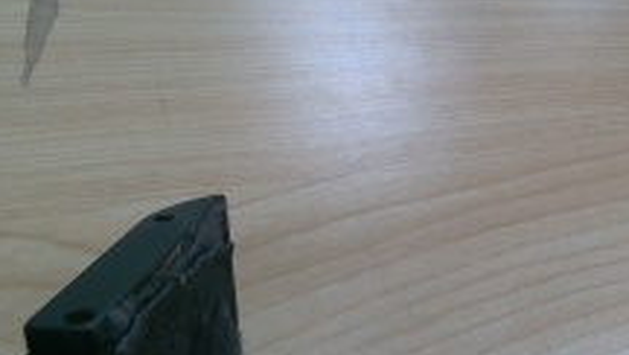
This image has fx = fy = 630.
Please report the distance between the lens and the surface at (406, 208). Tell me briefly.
16.0 cm from the camera.

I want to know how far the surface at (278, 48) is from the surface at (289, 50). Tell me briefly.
roughly 0.4 cm

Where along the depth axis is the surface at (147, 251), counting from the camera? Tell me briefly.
Close to 8.2 cm.

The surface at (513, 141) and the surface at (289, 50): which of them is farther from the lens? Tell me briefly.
That would be the surface at (289, 50).

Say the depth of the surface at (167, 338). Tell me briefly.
Maybe 7.8 cm.

